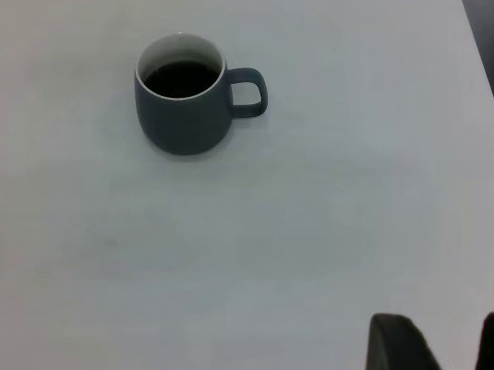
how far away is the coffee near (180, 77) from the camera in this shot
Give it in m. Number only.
0.569
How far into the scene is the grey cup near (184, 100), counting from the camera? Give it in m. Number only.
0.494
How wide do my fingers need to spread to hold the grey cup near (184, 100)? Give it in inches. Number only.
4.0
